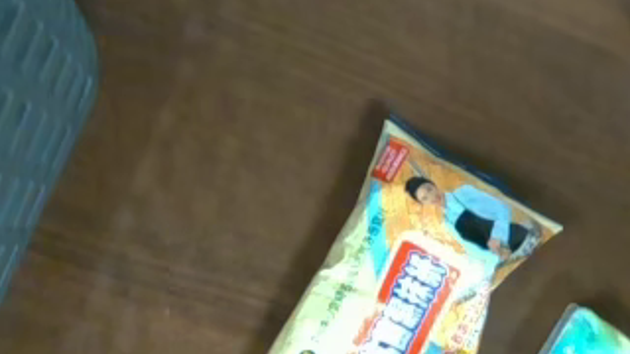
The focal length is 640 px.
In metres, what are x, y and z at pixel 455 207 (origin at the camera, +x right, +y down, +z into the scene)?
(0.089, 0.019, 0.396)

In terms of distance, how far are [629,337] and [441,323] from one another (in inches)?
5.88

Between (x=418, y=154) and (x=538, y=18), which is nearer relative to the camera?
(x=418, y=154)

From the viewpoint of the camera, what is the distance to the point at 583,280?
0.431 metres

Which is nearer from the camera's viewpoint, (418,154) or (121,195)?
(418,154)

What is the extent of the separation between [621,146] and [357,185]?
19.8 cm

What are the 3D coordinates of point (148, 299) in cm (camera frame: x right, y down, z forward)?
(-10.4, 8.0, 43.1)

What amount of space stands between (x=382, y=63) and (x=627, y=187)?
0.200 m

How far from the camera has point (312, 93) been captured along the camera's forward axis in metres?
0.450

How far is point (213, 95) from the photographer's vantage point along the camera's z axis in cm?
45.0

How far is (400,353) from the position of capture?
39.4 cm

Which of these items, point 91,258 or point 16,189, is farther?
point 91,258

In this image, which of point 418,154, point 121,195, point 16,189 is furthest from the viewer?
point 121,195

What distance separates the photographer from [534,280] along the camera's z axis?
431mm

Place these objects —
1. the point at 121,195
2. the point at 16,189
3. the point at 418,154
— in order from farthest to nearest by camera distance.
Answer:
the point at 121,195, the point at 418,154, the point at 16,189

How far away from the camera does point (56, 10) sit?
334mm

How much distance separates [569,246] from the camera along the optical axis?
1.425 feet

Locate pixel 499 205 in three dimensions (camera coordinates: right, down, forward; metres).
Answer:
(0.119, 0.018, 0.400)

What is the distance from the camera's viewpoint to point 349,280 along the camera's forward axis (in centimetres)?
39.8

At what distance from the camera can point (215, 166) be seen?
0.443 metres

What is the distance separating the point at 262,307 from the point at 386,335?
0.086 meters

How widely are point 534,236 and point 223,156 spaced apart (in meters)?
0.213

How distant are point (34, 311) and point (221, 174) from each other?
14.3cm
